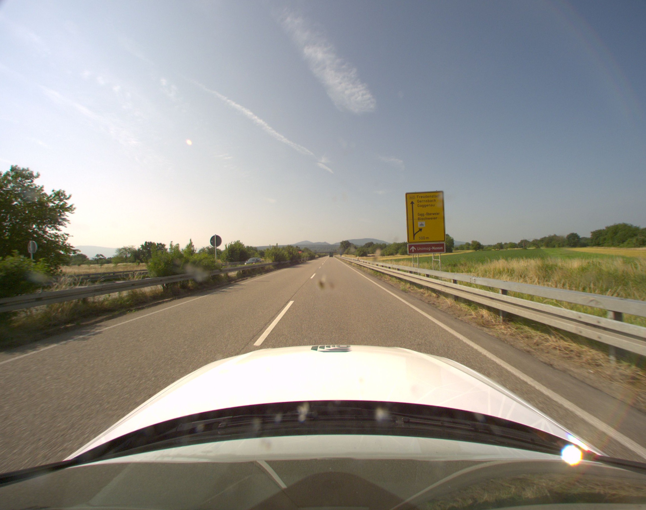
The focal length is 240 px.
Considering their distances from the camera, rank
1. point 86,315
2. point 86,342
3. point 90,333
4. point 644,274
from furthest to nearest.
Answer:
1. point 644,274
2. point 86,315
3. point 90,333
4. point 86,342

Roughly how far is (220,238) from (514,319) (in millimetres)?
14973

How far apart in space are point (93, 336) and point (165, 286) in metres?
5.81

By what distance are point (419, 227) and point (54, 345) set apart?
15.6m

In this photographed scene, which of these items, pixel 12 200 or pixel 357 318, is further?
pixel 12 200

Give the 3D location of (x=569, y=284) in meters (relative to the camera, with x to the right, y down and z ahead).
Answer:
(11.40, 1.43, 11.41)

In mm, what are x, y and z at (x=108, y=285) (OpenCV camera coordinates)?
(-6649, 963, 7335)

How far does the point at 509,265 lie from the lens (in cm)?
1607

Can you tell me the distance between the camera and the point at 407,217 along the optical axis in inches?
605

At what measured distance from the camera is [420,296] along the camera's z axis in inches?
359

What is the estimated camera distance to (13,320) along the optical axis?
17.2 feet

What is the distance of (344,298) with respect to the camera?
867 cm

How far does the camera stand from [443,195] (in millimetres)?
15245

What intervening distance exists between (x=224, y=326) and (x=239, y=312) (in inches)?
56.1

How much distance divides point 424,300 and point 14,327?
10.5 meters

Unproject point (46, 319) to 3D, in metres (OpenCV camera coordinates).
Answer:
(-6.96, 1.60, 5.98)

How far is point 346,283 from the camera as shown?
1334cm

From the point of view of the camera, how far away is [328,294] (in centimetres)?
935

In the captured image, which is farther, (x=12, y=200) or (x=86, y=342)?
(x=12, y=200)

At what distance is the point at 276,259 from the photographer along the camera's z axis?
30.0 meters

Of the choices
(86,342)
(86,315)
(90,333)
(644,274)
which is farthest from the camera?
(644,274)

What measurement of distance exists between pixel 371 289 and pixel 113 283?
9603 millimetres
